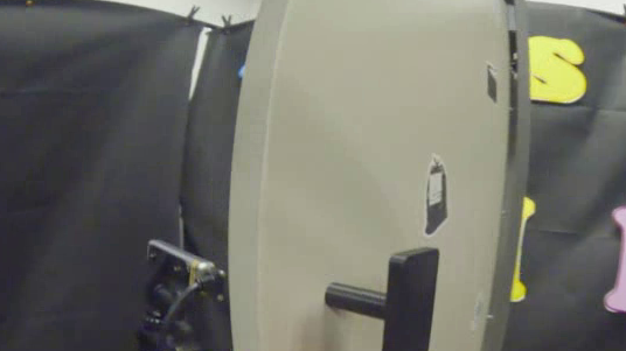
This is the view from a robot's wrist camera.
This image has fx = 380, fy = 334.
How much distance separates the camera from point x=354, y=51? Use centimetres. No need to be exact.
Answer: 14 centimetres
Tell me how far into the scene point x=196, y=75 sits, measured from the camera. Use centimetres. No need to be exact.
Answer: 132 centimetres
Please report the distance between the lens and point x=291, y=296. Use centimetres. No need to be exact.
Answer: 11 centimetres
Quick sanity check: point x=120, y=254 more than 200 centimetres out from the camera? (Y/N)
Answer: N
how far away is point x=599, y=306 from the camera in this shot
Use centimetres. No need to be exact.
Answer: 60 centimetres
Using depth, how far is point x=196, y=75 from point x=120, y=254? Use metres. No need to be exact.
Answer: 0.76 metres
